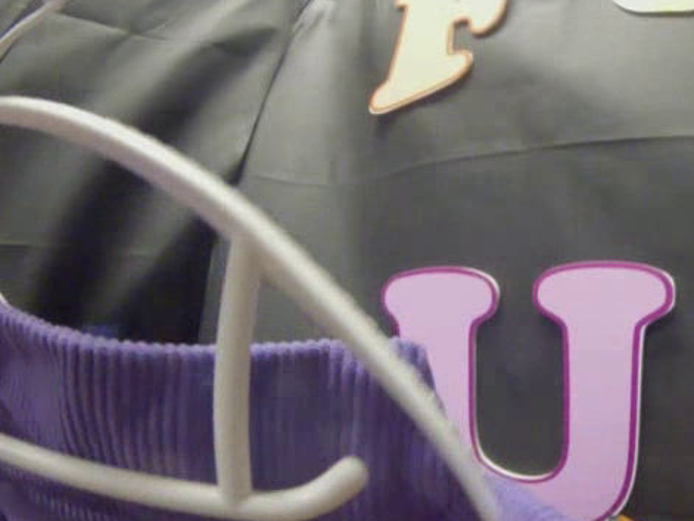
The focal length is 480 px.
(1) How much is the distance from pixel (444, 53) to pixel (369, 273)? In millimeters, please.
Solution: 357 mm
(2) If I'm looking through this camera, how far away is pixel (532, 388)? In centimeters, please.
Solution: 38.1 cm
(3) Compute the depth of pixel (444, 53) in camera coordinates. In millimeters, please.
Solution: 601 mm
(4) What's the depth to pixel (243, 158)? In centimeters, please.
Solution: 76.9 cm
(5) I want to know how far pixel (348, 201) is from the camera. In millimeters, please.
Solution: 627 mm
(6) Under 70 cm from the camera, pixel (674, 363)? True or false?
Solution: true
